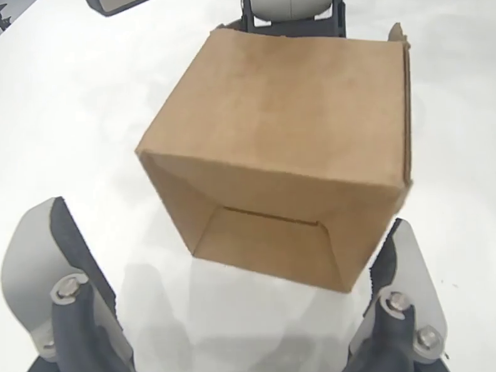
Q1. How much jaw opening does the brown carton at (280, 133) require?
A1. 8.6 centimeters.

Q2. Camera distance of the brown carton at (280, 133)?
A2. 9.8 centimeters.

